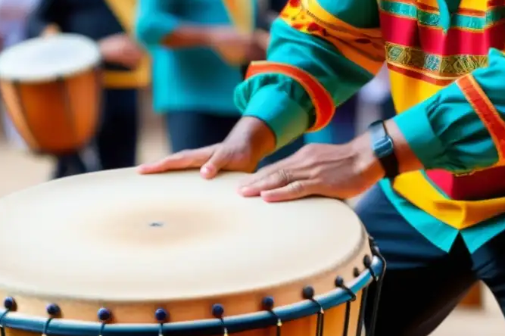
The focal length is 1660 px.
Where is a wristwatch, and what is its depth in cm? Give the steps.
Position in the image: (384, 148)
Edge pixels: (374, 121), (394, 178)
Size in the image = √((394 − 374)² + (178 − 121)²) = 60 px
True size ≈ 6.5 cm
Depth = focal length × true size ÷ size in the image = 1660 × 6.5 ÷ 60 = 179.8 cm
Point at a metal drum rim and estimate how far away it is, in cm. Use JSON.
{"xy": [154, 329], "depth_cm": 157.6}
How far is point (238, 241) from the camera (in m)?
1.69
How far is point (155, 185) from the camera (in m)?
1.86
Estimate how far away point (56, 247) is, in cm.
167.2
